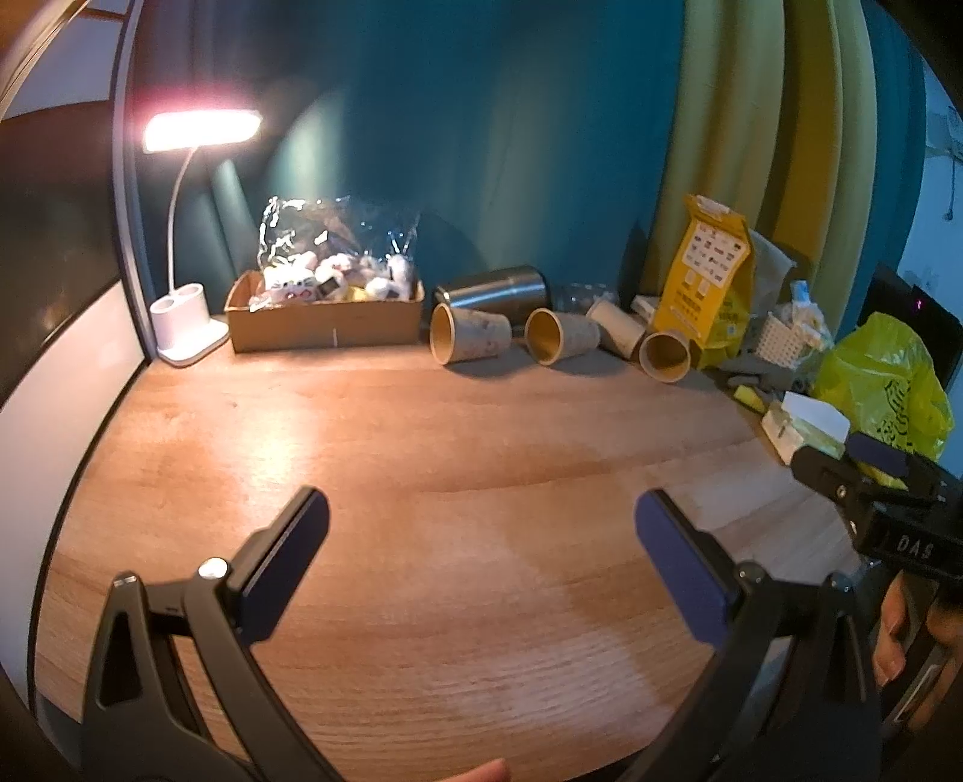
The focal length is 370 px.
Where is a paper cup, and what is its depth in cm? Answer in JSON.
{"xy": [463, 335], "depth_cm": 41.7}
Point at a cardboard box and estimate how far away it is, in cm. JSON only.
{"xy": [319, 324], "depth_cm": 41.5}
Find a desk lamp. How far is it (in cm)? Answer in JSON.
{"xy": [185, 329], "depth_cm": 37.1}
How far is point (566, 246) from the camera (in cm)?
56.0
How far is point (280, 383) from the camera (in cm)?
37.3
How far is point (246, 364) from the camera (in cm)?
38.9
